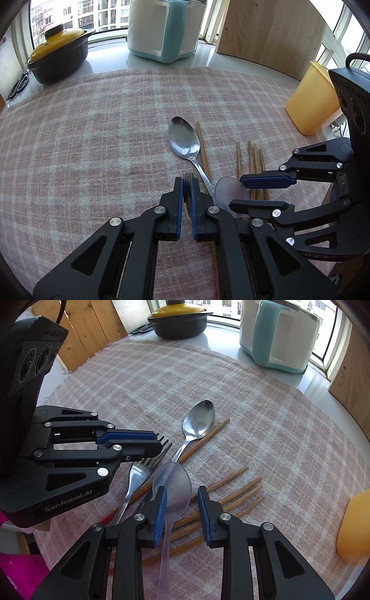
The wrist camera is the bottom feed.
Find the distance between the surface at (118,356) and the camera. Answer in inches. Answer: I'd say 11.3 inches.
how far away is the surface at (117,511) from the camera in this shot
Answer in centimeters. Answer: Approximately 13.3 centimeters.
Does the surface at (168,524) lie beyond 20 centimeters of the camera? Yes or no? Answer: no
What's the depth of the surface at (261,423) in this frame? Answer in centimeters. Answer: Estimated at 15.3 centimeters.
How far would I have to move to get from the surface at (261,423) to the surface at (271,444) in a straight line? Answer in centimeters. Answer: Looks like 2.9 centimeters.
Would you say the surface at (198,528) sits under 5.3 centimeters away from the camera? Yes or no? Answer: no
